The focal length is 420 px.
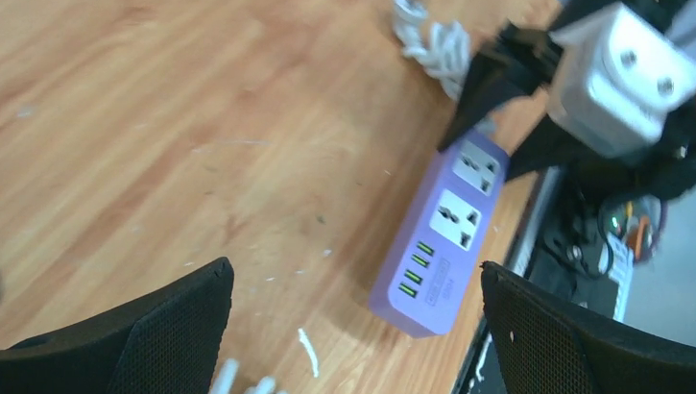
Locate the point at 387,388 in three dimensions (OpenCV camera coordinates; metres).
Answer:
(0.028, 0.137, 0.290)

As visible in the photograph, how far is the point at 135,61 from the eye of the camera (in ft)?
1.02

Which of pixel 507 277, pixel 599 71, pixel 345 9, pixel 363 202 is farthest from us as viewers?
pixel 345 9

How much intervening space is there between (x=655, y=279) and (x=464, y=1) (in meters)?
0.37

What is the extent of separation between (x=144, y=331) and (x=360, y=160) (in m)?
0.27

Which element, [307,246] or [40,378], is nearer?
[40,378]

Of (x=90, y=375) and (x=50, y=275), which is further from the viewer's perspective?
(x=50, y=275)

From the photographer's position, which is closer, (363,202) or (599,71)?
(599,71)

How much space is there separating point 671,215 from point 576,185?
16.6 centimetres

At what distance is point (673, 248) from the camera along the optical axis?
457 millimetres

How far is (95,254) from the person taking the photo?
0.840ft

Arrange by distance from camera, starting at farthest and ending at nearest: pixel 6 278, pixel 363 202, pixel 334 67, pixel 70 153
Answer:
1. pixel 334 67
2. pixel 363 202
3. pixel 70 153
4. pixel 6 278

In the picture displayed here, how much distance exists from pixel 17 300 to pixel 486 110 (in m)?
0.30

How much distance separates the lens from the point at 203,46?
0.33 m

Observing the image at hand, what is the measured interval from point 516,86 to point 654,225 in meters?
0.35

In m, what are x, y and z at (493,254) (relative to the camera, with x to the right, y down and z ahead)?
(0.130, 0.051, 0.365)

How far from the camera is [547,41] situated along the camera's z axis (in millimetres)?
217

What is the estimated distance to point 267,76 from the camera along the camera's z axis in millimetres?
346

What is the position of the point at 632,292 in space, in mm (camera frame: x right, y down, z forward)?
(290, 97, 409)

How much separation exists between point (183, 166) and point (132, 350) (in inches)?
9.01

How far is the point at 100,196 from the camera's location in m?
0.27

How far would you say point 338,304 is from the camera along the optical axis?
0.30 metres

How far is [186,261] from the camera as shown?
0.27 meters
